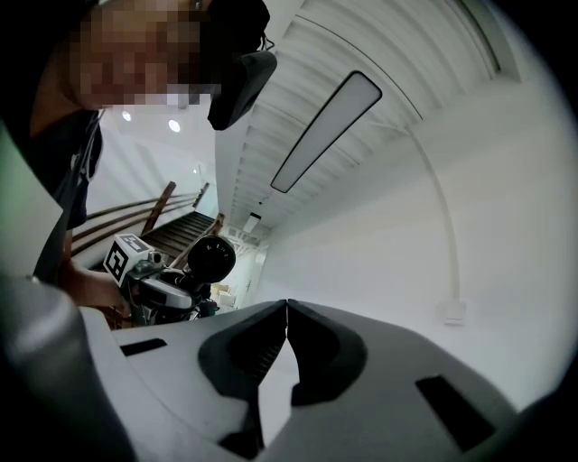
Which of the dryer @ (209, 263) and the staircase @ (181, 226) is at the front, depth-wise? Pretty sure it's the dryer.
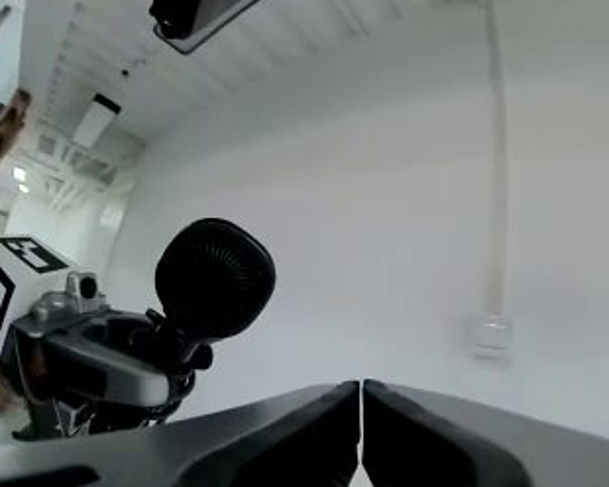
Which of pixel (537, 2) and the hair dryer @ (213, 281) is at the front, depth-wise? Pretty sure it's the hair dryer @ (213, 281).
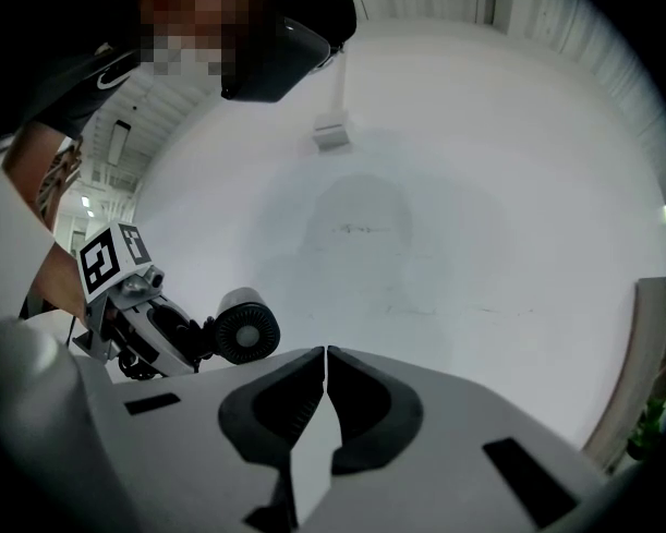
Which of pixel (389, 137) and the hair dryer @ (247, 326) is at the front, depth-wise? Pretty sure it's the hair dryer @ (247, 326).
